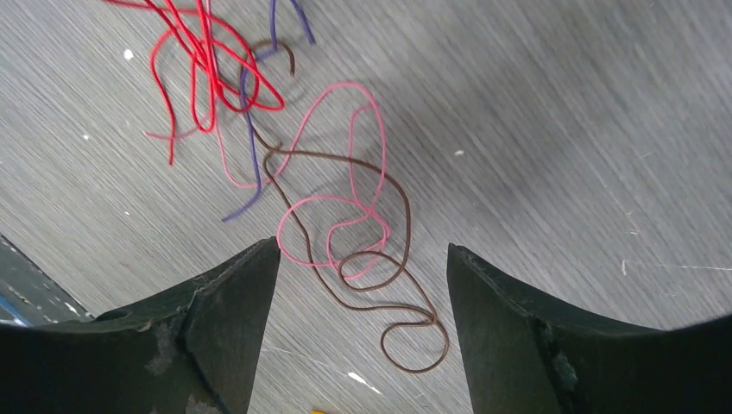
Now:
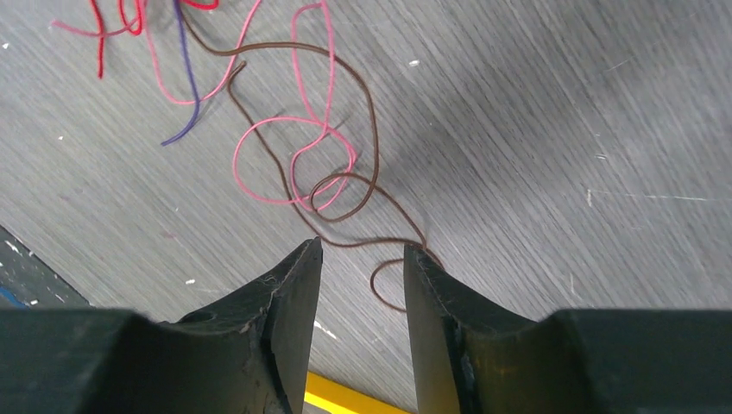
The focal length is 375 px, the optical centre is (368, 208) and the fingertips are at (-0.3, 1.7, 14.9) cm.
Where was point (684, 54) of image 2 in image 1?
[705, 147]
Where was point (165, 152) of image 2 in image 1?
[224, 226]
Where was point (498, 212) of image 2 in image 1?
[537, 280]
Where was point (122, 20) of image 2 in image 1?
[193, 118]
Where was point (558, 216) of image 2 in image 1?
[595, 283]
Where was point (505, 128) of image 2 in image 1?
[543, 207]
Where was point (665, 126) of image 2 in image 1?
[692, 206]
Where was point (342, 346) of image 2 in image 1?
[386, 401]
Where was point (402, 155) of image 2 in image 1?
[445, 228]
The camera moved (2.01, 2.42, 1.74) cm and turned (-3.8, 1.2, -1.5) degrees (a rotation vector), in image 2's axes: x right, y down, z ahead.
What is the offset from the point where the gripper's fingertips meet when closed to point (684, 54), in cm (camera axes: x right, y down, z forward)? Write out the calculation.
Same point in image 1: (705, 147)
Lens distortion: small
Corrected for the turn = (705, 147) rotated by (3.8, -1.2, 1.5) degrees = (697, 131)
Disparity in y = 131 − 54 = 77 px
Pixels from centre = 131 − 208 = -77 px
Depth = (focal length × move down − pixels from centre × move ahead) ÷ disparity = (375 × 2.42 − (-77) × 1.74) ÷ 77 = (907.5 − (-133.98)) ÷ 77 = 1041.48 ÷ 77 = 13.5 cm
Right of the camera = (x − centre x) × depth ÷ focal length = (684 − 368) × 13.5 ÷ 375 = 11.4 cm
Down from the camera = (y − centre y) × depth ÷ focal length = (54 − 208) × 13.5 ÷ 375 = -5.5 cm
From the fingertips = (right, down, depth) − fingertips = (11.4, -5.5, 13.5) − (-0.3, 1.7, 14.9) = (11.7, -7.2, -1.4) cm
Between the fingers? no
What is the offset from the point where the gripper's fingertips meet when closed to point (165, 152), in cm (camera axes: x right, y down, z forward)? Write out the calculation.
Same point in image 1: (224, 226)
Lens distortion: small
Corrected for the turn = (224, 226) rotated by (3.8, -1.2, 1.5) degrees = (215, 197)
Disparity in x = 215 − 165 = 50 px
Pixels from centre = 215 − 368 = -153 px
Depth = (focal length × move right − pixels from centre × move ahead) ÷ disparity = (375 × 2.01 − (-153) × 1.74) ÷ 50 = (753.75 − (-266.22)) ÷ 50 = 1019.97 ÷ 50 = 20.4 cm
Right of the camera = (x − centre x) × depth ÷ focal length = (165 − 368) × 20.4 ÷ 375 = -11.0 cm
Down from the camera = (y − centre y) × depth ÷ focal length = (152 − 208) × 20.4 ÷ 375 = -3.0 cm
From the fingertips = (right, down, depth) − fingertips = (-11.0, -3.0, 20.4) − (-0.3, 1.7, 14.9) = (-10.7, -4.7, 5.5) cm
Between the fingers? no
